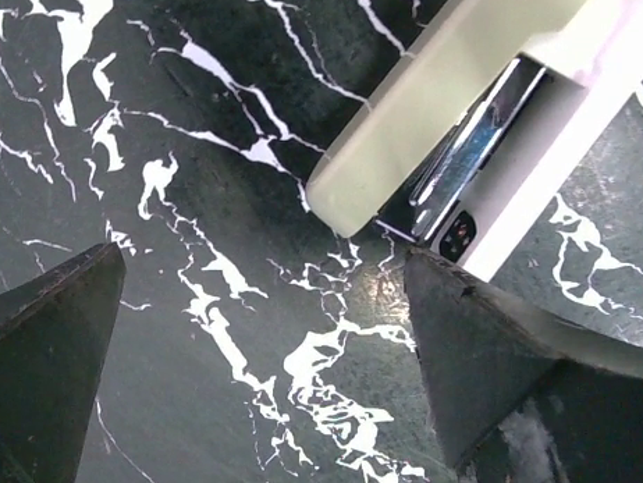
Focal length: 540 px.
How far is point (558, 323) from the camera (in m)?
0.092
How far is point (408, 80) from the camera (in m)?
0.123
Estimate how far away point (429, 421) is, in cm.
18.3
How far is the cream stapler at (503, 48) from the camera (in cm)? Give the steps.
Actual span: about 4.5 cm
Edge pixels: (446, 4), (605, 126)
Apparent span = sqrt((605 - 446)^2 + (126 - 4)^2) = 200 px
Distance = focal length * actual span / apparent span = 540 * 4.5 / 200 = 12.2 cm
